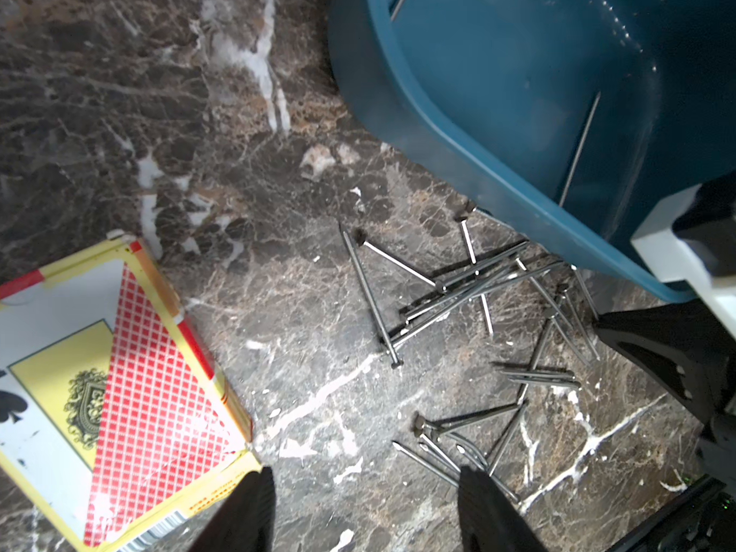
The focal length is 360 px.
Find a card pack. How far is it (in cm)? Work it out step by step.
Position in the image: (86, 394)
Edge pixels: (8, 282), (176, 527)
Size in the image = sqrt((176 - 8)**2 + (527 - 282)**2) = 297 px
Real size ~ 10.2 cm
Depth = focal length * real size / size in the image = 360 * 10.2 / 297 = 12.4 cm
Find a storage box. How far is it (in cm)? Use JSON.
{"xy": [531, 55], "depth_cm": 19.9}
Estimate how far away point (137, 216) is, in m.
0.137
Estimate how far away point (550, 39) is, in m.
0.203
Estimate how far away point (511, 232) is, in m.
0.216
